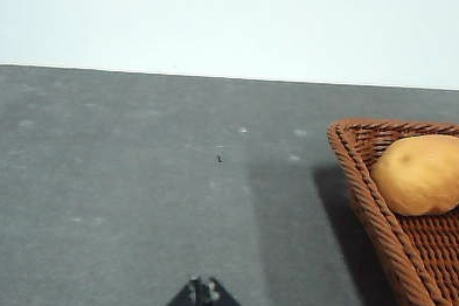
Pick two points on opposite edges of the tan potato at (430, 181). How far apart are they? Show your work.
Physical span: about 6.2 cm
Edge pixels: (428, 136), (433, 214)
Span in pixels = sqrt((433 - 428)^2 + (214 - 136)^2) = 78 px
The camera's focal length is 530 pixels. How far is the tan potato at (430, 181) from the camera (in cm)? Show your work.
Distance from the camera = focal length * physical span / span in pixels = 530 * 6.2 / 78 = 42.1 cm
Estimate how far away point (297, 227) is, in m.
0.42
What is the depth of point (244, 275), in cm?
36.6
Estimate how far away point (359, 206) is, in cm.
36.3
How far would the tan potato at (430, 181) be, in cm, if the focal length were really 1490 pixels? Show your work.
Distance from the camera = focal length * physical span / span in pixels = 1490 * 6.2 / 78 = 118.4 cm
